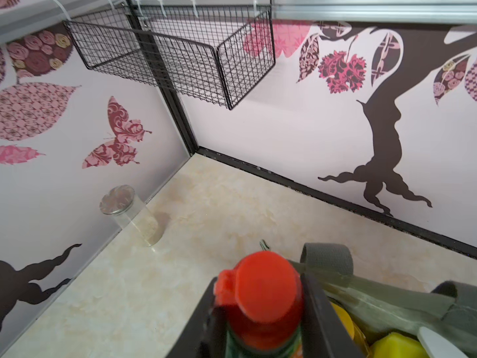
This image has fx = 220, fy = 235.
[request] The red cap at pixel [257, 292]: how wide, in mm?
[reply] Close to 28 millimeters.
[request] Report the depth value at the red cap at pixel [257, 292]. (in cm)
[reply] Somewhere near 7.3 centimeters.
